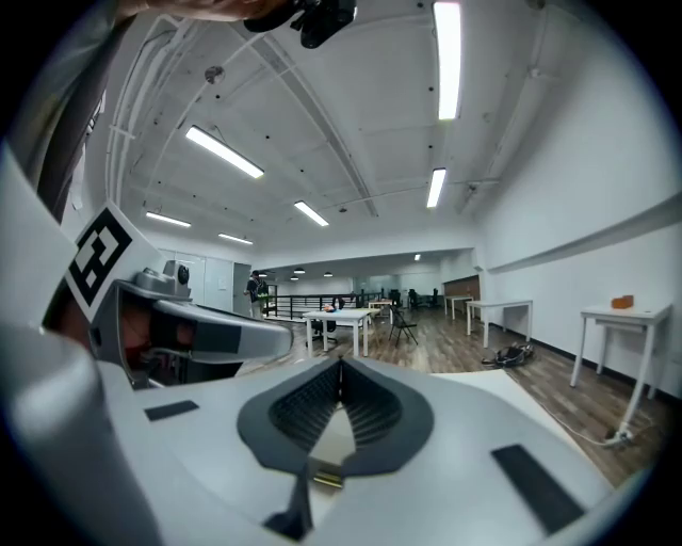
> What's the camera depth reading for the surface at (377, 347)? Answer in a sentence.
Its depth is about 2.80 metres.
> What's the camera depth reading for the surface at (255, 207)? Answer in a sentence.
Its depth is about 4.04 metres.
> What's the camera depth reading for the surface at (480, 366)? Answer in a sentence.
Its depth is about 1.55 metres.
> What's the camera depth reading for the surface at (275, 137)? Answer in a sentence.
Its depth is about 2.04 metres.
